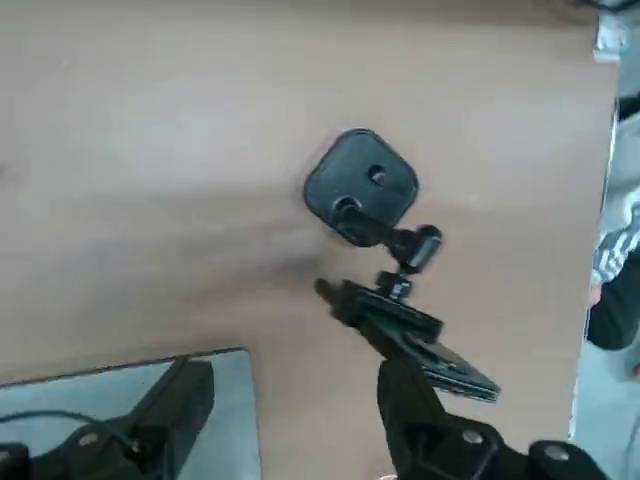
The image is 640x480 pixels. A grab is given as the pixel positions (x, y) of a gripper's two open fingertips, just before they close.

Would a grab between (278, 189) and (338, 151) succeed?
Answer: No

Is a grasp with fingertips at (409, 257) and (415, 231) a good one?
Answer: No

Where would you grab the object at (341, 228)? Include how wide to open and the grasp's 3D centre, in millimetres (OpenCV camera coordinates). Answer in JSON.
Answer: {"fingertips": [[405, 286], [423, 202]], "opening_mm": 70, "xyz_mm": [75, 1, 316]}

